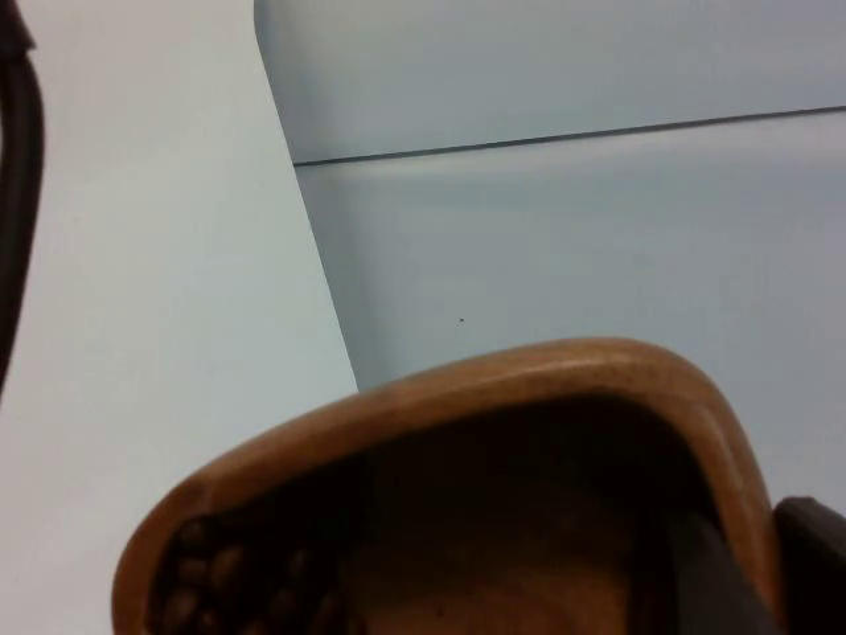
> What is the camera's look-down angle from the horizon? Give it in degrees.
about 33 degrees
